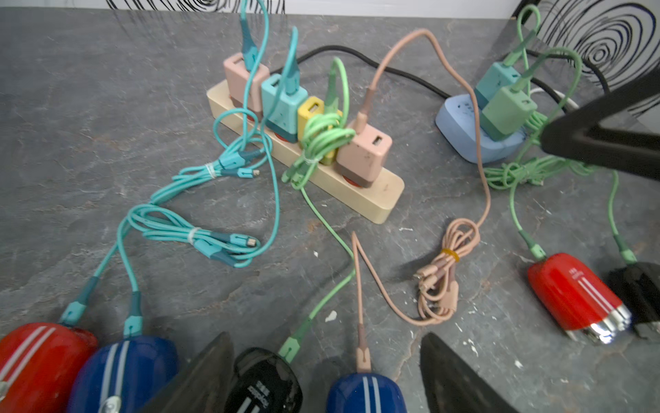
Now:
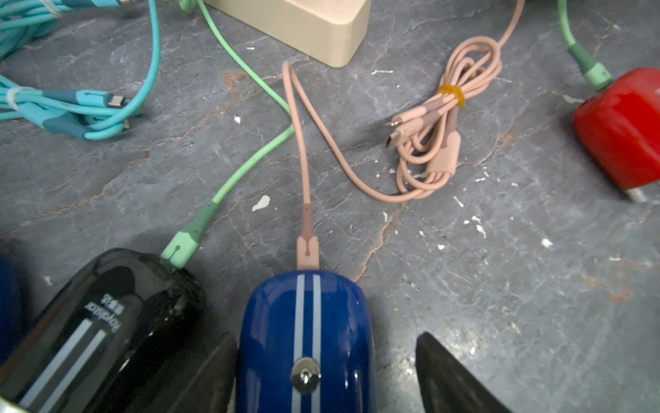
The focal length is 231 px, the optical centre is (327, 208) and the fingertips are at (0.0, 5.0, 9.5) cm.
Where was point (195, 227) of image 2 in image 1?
[300, 335]
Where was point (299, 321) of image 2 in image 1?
[368, 409]
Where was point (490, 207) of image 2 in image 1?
[479, 333]
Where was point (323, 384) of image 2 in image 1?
out of view
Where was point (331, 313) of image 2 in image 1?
[385, 405]
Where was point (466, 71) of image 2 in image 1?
[459, 238]
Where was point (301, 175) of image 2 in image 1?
[357, 299]
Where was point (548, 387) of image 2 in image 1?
out of view
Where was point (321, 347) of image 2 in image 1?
out of view
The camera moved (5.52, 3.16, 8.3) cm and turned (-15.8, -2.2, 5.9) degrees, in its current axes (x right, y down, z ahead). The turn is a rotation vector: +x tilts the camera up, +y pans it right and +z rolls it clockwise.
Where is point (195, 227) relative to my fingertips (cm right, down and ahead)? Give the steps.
Match in image 1: (300, 335)
Lens distortion: small
Corrected for the turn = (300, 335) rotated by (15.8, 2.2, -5.9) degrees = (320, 263)
Disparity in x = 320 − 195 = 125 px
Pixels from centre = 320 − 327 = -7 px
Depth = (focal length × move right − pixels from centre × move ahead) / disparity = (231 × 5.52 − (-7) × 8.3) / 125 = (1275.12 − (-58.1)) / 125 = 1333.22 / 125 = 10.7 cm
Right of the camera = (x − centre x) × depth / focal length = (195 − 327) × 10.7 / 231 = -6.1 cm
Down from the camera = (y − centre y) × depth / focal length = (227 − 208) × 10.7 / 231 = 0.9 cm
Offset = (right, down, depth) − fingertips = (-6.1, 0.9, 10.7) − (0.0, 5.0, 9.5) = (-6.1, -4.1, 1.2) cm
Between the fingers? no
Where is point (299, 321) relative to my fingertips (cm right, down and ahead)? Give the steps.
Match in image 1: (368, 409)
Lens distortion: small
Corrected for the turn = (368, 409) rotated by (15.8, 2.2, -5.9) degrees = (384, 313)
Disparity in x = 384 − 299 = 85 px
Pixels from centre = 384 − 327 = 57 px
Depth = (focal length × move right − pixels from centre × move ahead) / disparity = (231 × 5.52 − 57 × 8.3) / 85 = (1275.12 − 473.1) / 85 = 802.02 / 85 = 9.4 cm
Right of the camera ≈ -1.1 cm
Down from the camera ≈ 4.3 cm
Offset = (right, down, depth) − fingertips = (-1.1, 4.3, 9.4) − (0.0, 5.0, 9.5) = (-1.1, -0.7, -0.1) cm
Between the fingers? yes
